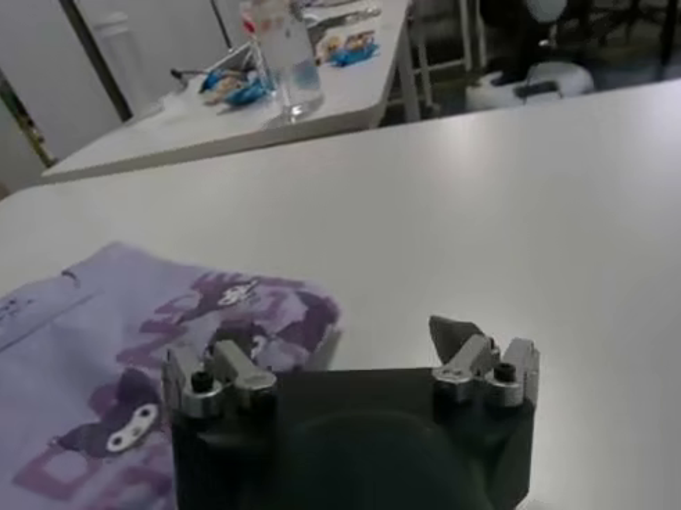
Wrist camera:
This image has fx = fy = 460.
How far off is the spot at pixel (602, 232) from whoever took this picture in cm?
29.0
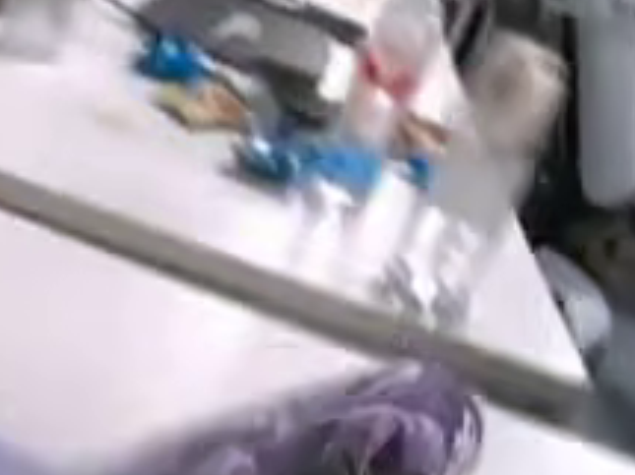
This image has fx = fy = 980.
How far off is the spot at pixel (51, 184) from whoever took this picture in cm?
67.9
